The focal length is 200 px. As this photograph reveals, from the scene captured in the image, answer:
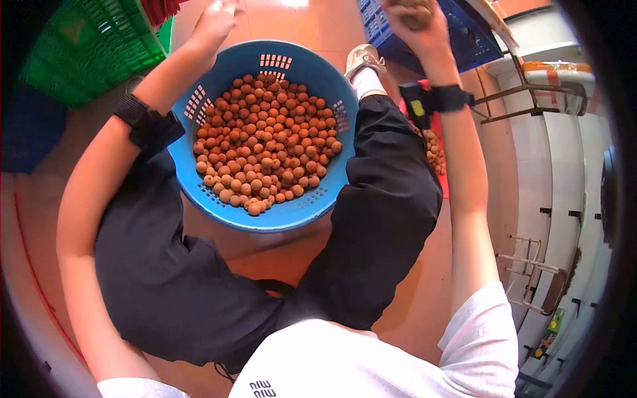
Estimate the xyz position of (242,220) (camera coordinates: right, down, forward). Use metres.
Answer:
(-0.110, 0.040, 0.342)

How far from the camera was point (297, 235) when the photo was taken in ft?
1.527

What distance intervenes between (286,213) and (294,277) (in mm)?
179

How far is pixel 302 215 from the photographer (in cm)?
36.8

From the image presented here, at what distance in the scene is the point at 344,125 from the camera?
42.5 cm

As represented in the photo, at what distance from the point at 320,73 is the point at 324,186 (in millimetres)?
242

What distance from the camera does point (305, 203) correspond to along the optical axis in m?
0.400

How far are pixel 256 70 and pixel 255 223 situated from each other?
330mm

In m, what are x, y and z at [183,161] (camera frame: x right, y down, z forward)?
(-0.215, -0.064, 0.311)

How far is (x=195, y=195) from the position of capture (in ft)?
1.007

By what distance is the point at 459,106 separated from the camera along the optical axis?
18.9 cm

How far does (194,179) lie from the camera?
331mm

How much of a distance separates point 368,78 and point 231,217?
422mm

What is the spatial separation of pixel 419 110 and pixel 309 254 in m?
0.380

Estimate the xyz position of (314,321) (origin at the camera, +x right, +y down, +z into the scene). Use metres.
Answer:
(0.013, 0.173, 0.245)

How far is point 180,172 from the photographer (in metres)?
0.296

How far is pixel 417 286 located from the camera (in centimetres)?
61.0
